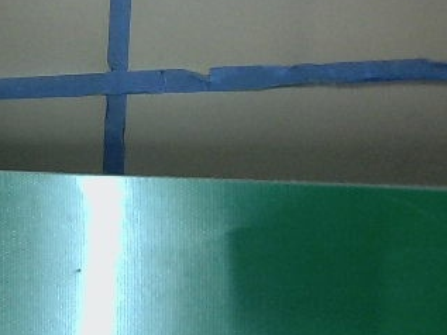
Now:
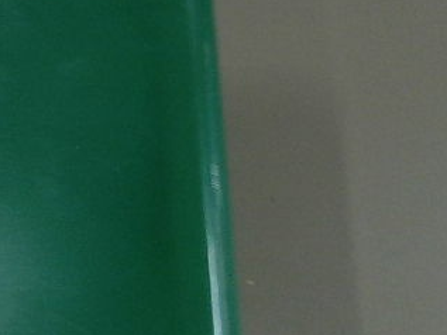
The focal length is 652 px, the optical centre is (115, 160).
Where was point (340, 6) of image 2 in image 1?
out of view
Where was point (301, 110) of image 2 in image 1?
out of view
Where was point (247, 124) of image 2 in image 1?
out of view
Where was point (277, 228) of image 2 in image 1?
out of view
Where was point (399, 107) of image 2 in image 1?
out of view
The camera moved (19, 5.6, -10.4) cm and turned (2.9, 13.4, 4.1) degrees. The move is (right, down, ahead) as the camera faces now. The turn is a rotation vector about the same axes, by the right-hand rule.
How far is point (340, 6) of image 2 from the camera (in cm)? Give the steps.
Match in image 1: out of view, so can't triangulate
Estimated depth ≈ 29.4 cm
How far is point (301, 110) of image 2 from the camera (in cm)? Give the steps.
Match in image 1: out of view, so can't triangulate
Estimated depth ≈ 29.6 cm
